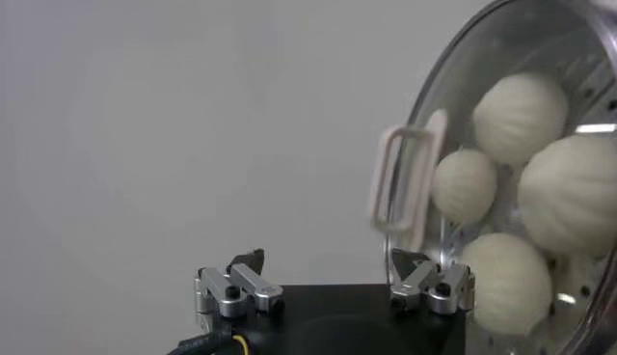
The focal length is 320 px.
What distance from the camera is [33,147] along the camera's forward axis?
0.52 metres

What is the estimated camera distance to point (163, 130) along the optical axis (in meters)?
0.54

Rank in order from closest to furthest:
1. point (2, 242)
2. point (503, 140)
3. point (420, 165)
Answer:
point (503, 140), point (420, 165), point (2, 242)

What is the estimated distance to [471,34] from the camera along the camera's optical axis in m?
0.28

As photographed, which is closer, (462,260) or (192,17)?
(462,260)

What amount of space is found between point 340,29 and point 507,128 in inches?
14.87

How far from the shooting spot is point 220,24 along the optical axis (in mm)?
531

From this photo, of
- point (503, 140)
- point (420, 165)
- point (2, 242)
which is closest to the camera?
point (503, 140)

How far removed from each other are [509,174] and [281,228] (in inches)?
14.40

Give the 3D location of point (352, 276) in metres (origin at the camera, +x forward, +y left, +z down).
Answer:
(0.570, -0.073, 0.172)

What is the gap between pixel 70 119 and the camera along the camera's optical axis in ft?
1.72

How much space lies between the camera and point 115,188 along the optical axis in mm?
537

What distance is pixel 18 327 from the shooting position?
1.769ft

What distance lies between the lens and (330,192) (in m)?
0.56

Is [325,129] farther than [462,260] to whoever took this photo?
Yes

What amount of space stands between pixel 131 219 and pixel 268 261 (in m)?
0.25

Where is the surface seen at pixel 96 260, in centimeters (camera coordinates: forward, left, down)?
(54.2, 37.1, 13.9)

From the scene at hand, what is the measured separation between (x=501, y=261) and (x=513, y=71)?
179 millimetres

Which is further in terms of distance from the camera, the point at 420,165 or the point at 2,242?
the point at 2,242

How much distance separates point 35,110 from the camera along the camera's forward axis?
0.52 meters

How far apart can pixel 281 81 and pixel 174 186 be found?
0.26 meters

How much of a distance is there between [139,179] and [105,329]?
27.1 centimetres

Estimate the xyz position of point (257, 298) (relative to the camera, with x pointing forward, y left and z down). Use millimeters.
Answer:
(158, 27, 59)
